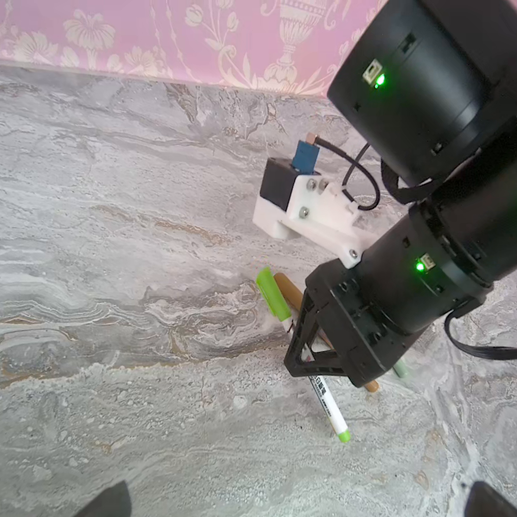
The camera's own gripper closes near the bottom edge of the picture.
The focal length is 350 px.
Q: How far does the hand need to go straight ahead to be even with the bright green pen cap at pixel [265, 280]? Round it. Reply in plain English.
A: The bright green pen cap at pixel [265, 280] is 21 centimetres ahead.
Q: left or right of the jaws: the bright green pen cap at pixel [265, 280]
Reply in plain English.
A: For the bright green pen cap at pixel [265, 280], it's left.
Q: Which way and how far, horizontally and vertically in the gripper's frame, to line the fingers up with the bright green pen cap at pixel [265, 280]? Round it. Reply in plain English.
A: In gripper coordinates, pointing the fingers straight at the bright green pen cap at pixel [265, 280] calls for a shift of 3 centimetres left and 3 centimetres down.
